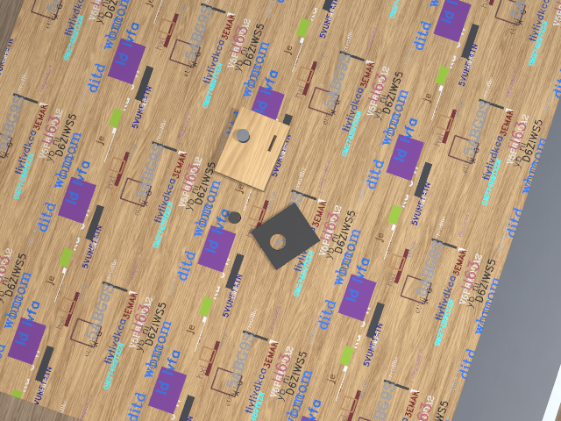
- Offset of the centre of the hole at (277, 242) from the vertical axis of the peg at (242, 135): 224 millimeters
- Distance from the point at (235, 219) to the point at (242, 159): 126 millimeters
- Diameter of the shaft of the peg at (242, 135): 25 millimeters
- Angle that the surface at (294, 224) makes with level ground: 0°
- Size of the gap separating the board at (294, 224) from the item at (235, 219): 32 millimeters
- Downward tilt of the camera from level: 89°
